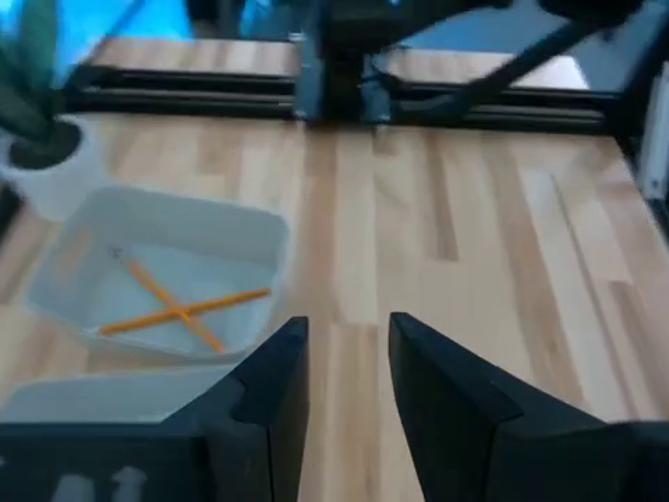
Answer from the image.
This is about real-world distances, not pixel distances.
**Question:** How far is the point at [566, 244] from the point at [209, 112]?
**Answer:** 46.1 centimetres

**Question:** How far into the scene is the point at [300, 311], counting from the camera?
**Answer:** 43.3 centimetres

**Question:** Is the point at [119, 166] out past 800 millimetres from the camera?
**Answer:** No

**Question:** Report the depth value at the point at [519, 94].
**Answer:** 62.3 centimetres

